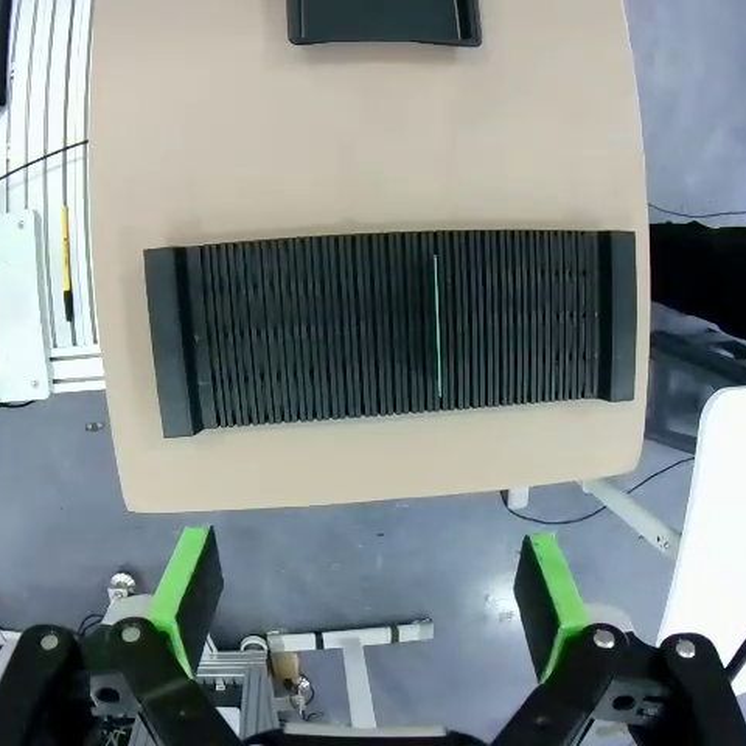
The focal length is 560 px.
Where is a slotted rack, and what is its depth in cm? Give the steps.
Pixel: (314, 330)
Edges: (388, 233), (403, 413)
Size in pixels = sqrt((403 - 388)^2 + (413 - 233)^2) = 181 px
Physical size ≈ 17.8 cm
Depth = focal length * physical size / size in pixels = 560 * 17.8 / 181 = 55.1 cm
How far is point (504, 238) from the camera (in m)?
0.530
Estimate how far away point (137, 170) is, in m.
0.501
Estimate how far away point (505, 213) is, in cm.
54.6
